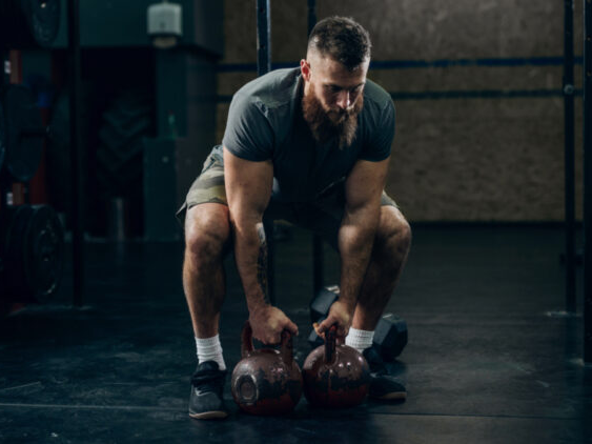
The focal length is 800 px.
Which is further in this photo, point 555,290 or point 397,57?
point 397,57

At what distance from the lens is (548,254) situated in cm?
539

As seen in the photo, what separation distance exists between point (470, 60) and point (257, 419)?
20.7ft

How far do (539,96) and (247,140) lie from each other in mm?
6260

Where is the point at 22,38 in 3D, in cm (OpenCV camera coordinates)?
(-110, -74, 325)

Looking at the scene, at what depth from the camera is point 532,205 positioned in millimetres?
7609

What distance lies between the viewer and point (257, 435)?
1.76 m

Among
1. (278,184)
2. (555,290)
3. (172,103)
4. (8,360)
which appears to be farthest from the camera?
(172,103)

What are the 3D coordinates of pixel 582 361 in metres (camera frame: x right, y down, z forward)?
(0.86, 0.42, 2.41)

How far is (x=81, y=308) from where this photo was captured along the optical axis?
11.3 ft

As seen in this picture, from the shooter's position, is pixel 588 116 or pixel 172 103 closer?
pixel 588 116

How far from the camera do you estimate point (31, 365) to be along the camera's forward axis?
2435mm

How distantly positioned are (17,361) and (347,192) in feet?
4.02

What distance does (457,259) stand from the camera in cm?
516

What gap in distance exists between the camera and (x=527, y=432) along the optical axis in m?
1.75

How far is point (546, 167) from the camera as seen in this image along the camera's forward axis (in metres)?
7.58

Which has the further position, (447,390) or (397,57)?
(397,57)

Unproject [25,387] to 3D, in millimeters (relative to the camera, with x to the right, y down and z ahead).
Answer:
(-732, 449, 2179)

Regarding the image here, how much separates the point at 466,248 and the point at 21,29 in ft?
11.8

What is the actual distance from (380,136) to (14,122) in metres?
1.90

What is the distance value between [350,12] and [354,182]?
5985mm

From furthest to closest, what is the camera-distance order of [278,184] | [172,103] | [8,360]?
[172,103] → [8,360] → [278,184]

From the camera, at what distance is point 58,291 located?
12.5 feet
